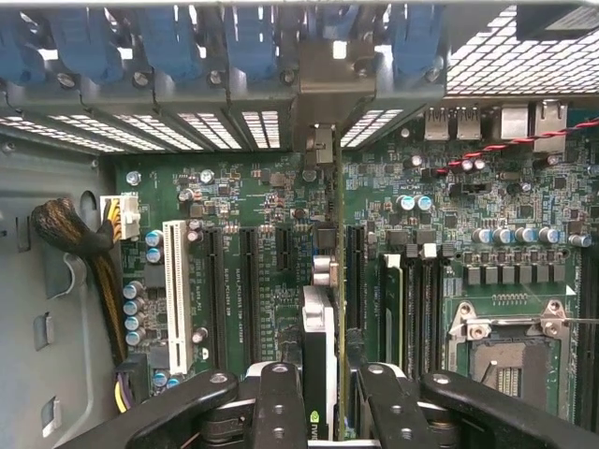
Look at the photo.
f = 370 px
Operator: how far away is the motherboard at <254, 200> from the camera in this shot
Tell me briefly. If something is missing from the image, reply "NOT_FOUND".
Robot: 21.3 centimeters from the camera.
